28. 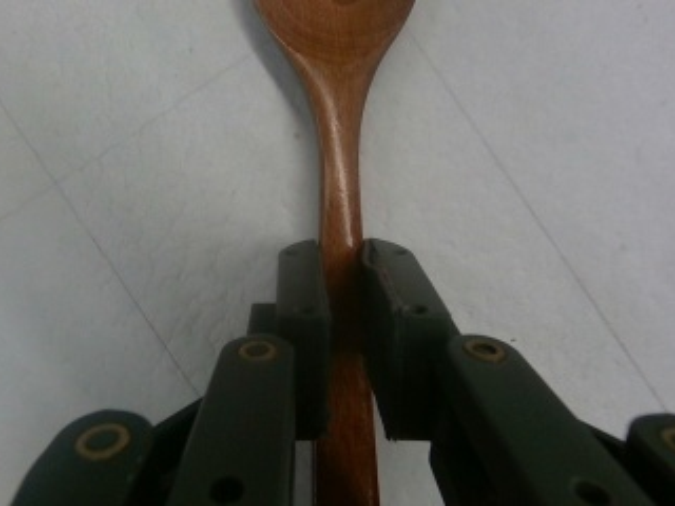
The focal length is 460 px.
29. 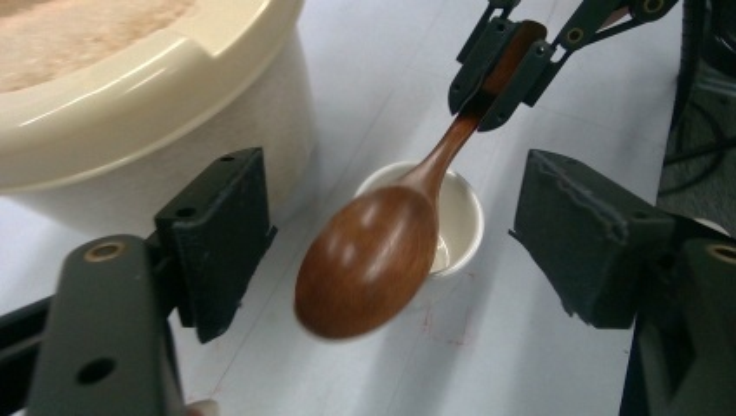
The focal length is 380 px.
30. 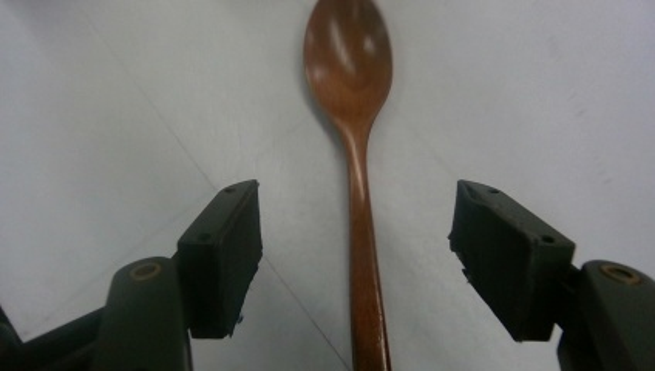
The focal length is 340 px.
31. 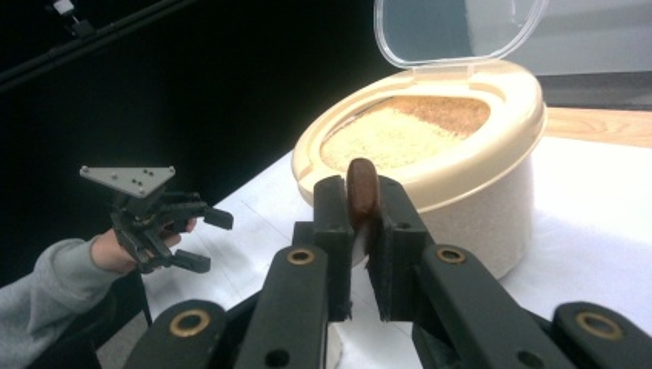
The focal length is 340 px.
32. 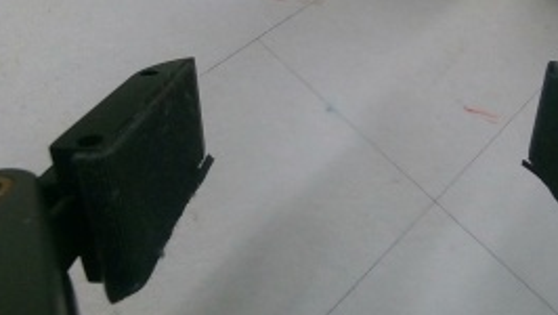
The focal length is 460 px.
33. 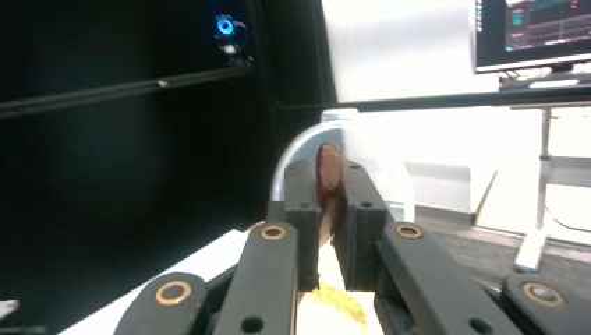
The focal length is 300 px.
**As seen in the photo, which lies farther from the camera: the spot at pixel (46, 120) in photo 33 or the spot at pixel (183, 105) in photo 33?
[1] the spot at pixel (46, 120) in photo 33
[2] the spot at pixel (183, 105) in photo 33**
2

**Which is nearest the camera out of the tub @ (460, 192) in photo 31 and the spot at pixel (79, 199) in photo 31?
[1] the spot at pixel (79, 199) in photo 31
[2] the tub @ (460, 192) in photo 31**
2

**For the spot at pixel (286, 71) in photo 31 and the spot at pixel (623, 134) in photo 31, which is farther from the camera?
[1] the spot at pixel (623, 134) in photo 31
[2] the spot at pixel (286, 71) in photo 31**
2

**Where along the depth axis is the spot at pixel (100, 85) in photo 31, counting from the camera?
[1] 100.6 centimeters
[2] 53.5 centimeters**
1

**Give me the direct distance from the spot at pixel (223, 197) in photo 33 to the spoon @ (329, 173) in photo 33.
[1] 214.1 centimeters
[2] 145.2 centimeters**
2

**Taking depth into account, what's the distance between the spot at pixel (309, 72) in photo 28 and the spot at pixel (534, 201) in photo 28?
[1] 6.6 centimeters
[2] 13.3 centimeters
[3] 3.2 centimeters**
1

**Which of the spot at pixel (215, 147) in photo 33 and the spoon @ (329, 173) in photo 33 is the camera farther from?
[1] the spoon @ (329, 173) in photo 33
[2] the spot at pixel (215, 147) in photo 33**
2

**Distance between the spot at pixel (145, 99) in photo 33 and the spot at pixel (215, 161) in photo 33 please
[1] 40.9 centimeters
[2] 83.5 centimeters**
1

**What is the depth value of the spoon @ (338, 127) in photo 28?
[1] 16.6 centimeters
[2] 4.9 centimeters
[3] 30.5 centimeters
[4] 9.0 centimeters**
4

